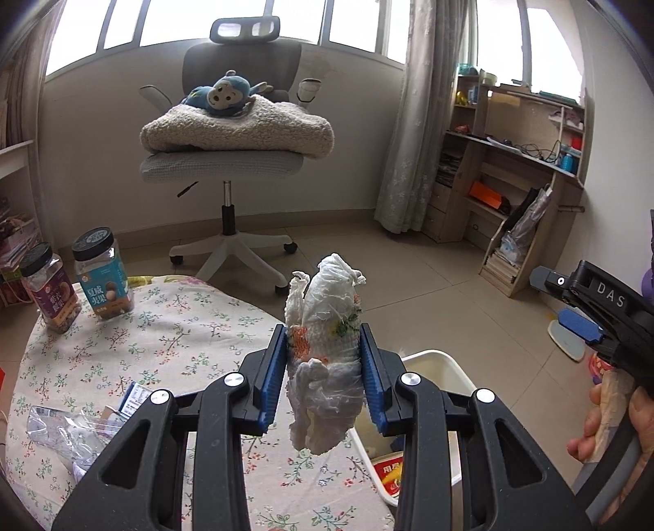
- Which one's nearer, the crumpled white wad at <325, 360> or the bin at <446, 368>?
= crumpled white wad
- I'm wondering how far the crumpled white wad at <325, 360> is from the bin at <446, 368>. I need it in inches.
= 15
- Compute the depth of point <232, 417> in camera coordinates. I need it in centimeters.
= 6
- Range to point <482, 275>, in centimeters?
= 119
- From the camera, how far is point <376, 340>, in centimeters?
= 77
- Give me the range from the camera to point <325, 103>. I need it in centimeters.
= 113
